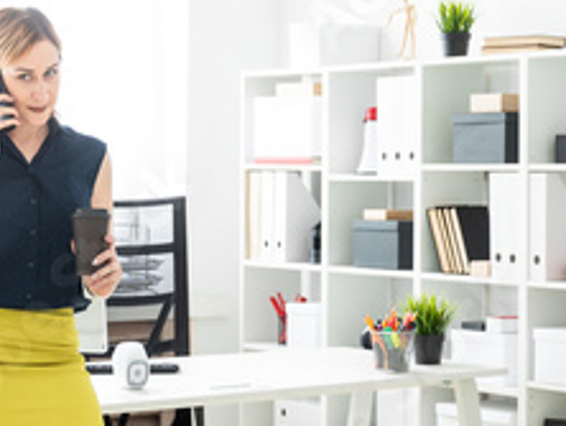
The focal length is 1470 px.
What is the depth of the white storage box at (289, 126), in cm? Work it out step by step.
Opposite edges: (249, 129), (320, 129)
True size ≈ 25.4 cm
Size in pixels = 320 − 249 = 71 px
Depth = focal length × true size / size in pixels = 1470 × 25.4 / 71 = 525.9 cm
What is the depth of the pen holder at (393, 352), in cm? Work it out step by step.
Opposite edges: (369, 335), (413, 335)
True size ≈ 11.1 cm
Size in pixels = 413 − 369 = 44 px
Depth = focal length × true size / size in pixels = 1470 × 11.1 / 44 = 370.8 cm
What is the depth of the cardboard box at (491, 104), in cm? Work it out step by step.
Opposite edges: (469, 103), (519, 102)
True size ≈ 15.7 cm
Size in pixels = √((519 − 469)² + (103 − 102)²) = 50 px
Depth = focal length × true size / size in pixels = 1470 × 15.7 / 50 = 461.6 cm
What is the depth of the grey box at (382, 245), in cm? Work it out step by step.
Opposite edges: (351, 244), (413, 245)
True size ≈ 20.9 cm
Size in pixels = √((413 − 351)² + (245 − 244)²) = 62 px
Depth = focal length × true size / size in pixels = 1470 × 20.9 / 62 = 495.5 cm
